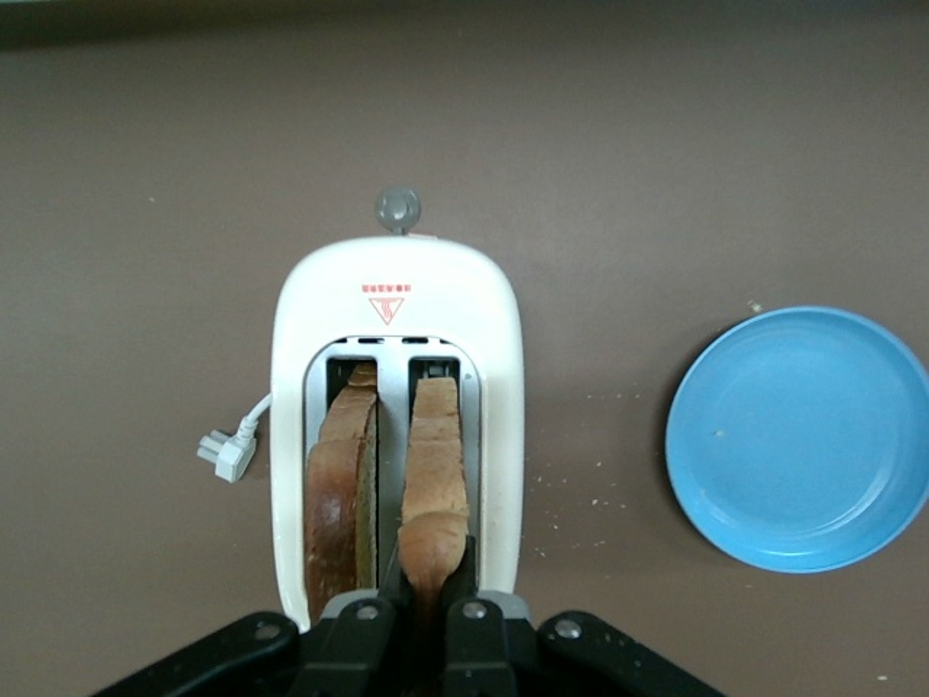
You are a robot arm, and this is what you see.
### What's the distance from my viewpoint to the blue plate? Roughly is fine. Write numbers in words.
Forty-three centimetres

